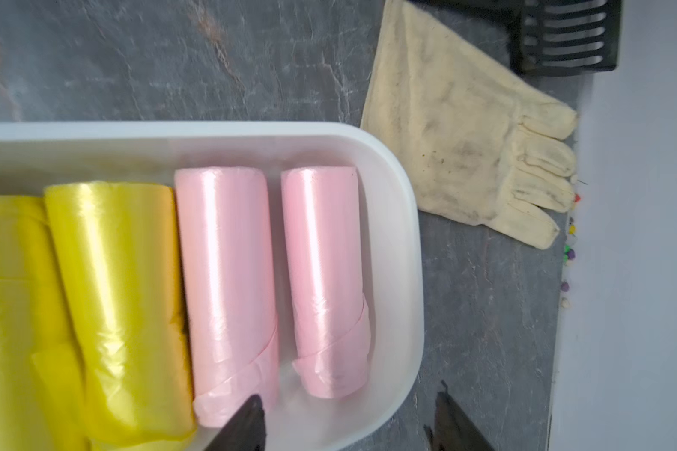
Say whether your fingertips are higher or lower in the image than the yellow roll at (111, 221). lower
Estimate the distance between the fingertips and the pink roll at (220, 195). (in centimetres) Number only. 10.5
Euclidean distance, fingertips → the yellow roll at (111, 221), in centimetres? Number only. 11.9
